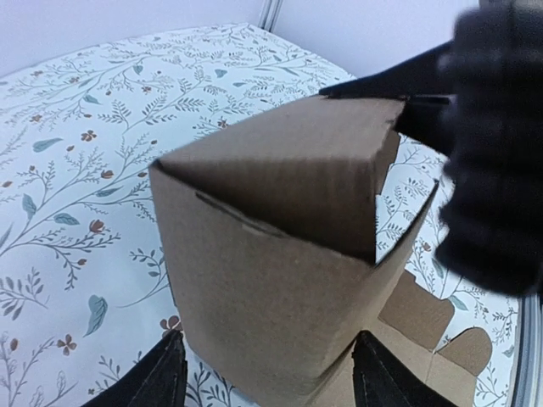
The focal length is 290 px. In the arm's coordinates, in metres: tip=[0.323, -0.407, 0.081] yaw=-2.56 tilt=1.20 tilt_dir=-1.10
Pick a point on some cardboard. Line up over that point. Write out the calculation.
Cardboard: at (265, 203)
Spot straight below the gripper: (270, 348)
Error right in the image ≈ -0.016 m
Error up in the image ≈ 0.018 m
Image right, in the arm's axes = (cos(yaw), sin(yaw)) = (cos(-2.56), sin(-2.56)) = (-0.836, -0.549)
Image up, in the arm's axes = (-sin(yaw), cos(yaw)) = (0.549, -0.836)
Move = error right × image right + error up × image up = -0.016 × (-0.836, -0.549) + 0.018 × (0.549, -0.836) = (0.023, -0.006) m
New position = tip + move = (0.323, -0.407) + (0.023, -0.006) = (0.346, -0.413) m
Length of the move = √(0.023² + (-0.006)²) = 0.024 m
Lined up already (within 0.02 m)? 0.024 ≥ 0.02, so no
